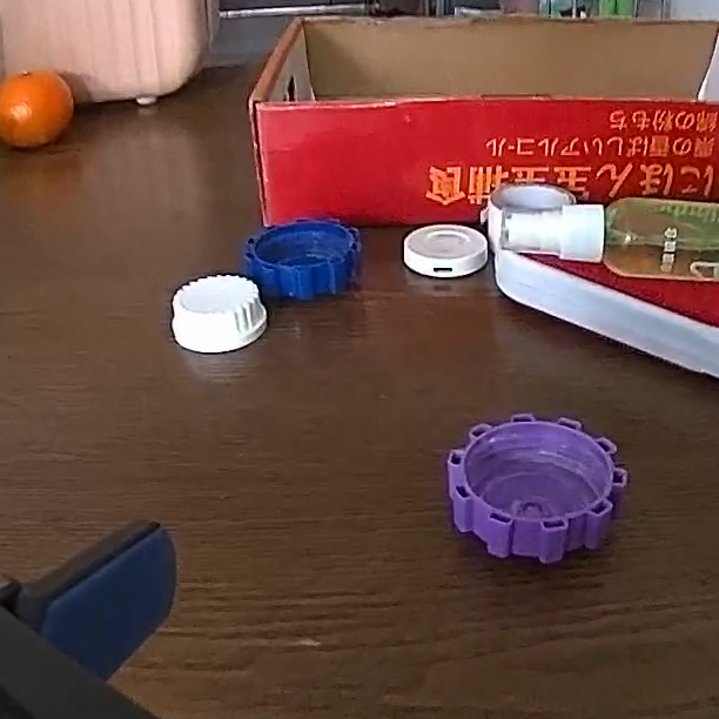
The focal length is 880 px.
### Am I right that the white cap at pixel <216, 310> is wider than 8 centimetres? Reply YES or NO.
NO.

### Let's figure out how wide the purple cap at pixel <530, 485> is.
Roughly 5.3 centimetres.

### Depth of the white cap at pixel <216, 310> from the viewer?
I'd say 36.2 centimetres.

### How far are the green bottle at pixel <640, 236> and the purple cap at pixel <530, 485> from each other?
About 11.4 centimetres.

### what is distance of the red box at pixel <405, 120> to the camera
Looks like 43.4 centimetres.

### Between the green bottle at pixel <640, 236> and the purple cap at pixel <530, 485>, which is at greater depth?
The green bottle is deeper.

